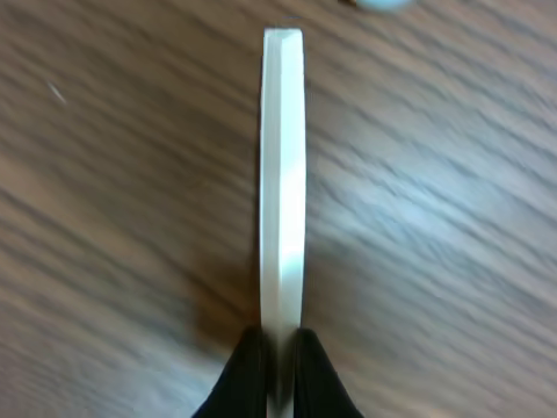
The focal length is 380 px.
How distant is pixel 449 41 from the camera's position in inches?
3.55

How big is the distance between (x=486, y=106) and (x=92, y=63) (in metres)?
0.097

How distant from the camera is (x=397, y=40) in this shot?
0.090 meters

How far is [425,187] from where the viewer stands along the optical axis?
3.73 inches

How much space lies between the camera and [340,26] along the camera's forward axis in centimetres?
9.0

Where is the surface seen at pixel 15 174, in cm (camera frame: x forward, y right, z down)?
(9.5, -6.6, -0.9)

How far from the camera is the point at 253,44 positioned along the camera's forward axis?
91mm

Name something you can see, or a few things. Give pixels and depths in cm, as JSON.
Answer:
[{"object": "white plastic utensil", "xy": [282, 174], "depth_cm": 9.2}]

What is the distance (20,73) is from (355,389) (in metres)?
0.118

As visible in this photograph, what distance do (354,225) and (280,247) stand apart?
0.065 ft

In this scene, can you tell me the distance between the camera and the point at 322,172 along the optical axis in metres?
0.095

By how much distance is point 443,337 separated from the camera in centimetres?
10.0

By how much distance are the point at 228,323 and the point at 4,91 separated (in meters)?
0.081

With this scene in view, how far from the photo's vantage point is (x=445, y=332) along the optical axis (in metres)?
0.100

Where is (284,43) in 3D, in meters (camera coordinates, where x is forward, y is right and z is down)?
(0.089, 0.002, -0.039)
